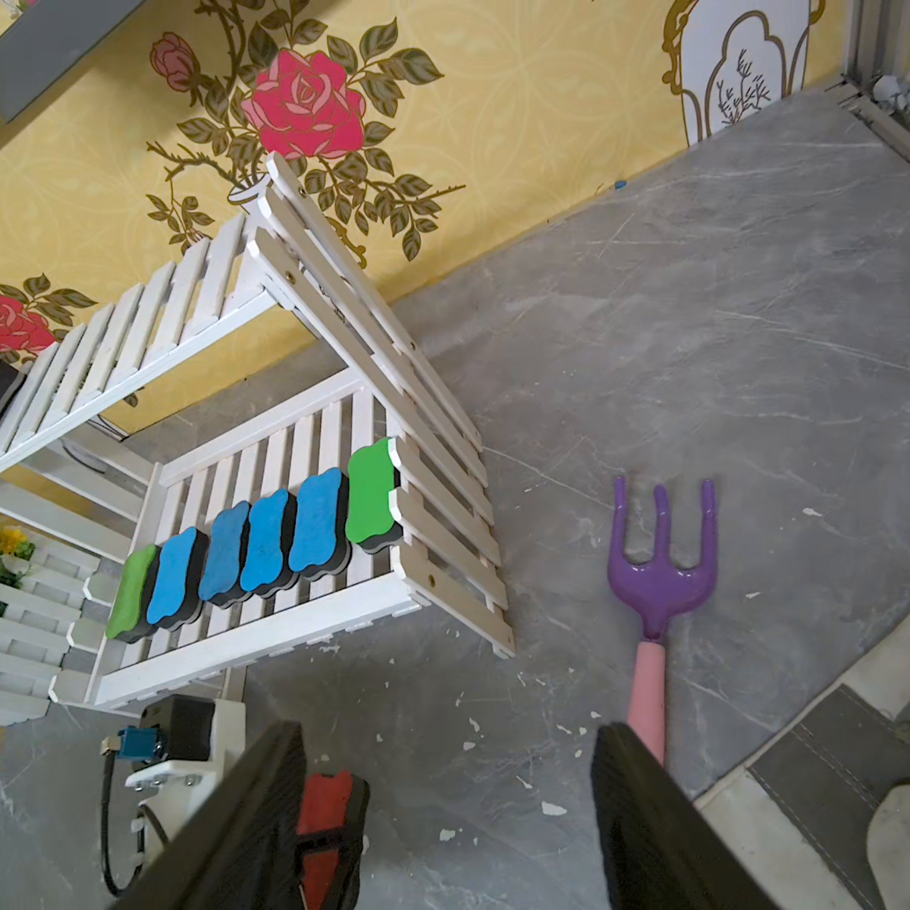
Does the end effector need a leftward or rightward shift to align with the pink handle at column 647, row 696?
I'd say right.

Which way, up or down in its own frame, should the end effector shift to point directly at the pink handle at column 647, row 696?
For pointing at the pink handle at column 647, row 696, the required vertical shift in gripper coordinates is down.

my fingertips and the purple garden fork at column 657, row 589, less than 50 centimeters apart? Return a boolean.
True

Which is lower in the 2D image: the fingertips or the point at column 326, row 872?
The point at column 326, row 872 is lower in the 2D image.

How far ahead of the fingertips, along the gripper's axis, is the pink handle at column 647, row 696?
16.6 centimeters or so.

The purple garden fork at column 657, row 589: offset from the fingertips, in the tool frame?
Go 15.3 centimeters to the right, 15.1 centimeters down and 22.4 centimeters forward.

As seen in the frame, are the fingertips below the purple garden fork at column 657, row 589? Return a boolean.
True.

